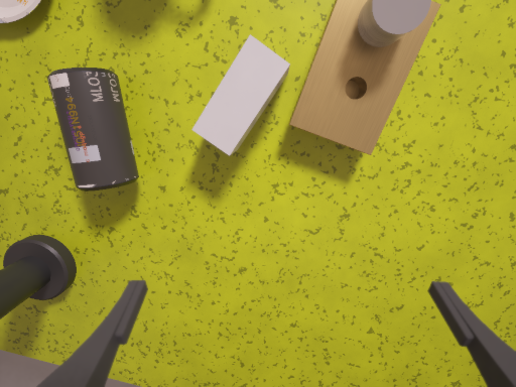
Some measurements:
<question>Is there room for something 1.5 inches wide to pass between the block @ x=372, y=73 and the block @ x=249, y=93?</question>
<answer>nope</answer>
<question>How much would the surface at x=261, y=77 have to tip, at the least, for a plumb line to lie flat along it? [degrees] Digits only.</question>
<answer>90</answer>
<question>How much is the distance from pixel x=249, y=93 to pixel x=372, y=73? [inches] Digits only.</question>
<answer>4.9</answer>
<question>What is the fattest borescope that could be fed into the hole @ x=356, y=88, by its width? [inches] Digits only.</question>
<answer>0.8</answer>
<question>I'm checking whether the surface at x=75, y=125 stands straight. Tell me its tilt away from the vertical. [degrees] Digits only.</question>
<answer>88</answer>
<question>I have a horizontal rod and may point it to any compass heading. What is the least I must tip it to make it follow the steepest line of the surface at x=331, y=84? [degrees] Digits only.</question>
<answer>0</answer>
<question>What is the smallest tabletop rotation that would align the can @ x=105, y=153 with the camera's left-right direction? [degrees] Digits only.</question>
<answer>84</answer>
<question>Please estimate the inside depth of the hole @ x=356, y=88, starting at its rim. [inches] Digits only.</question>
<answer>1.1</answer>
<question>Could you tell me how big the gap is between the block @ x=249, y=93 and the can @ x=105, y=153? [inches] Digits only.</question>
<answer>3.2</answer>
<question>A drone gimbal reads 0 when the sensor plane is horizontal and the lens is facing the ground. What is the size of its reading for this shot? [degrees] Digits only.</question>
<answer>14</answer>
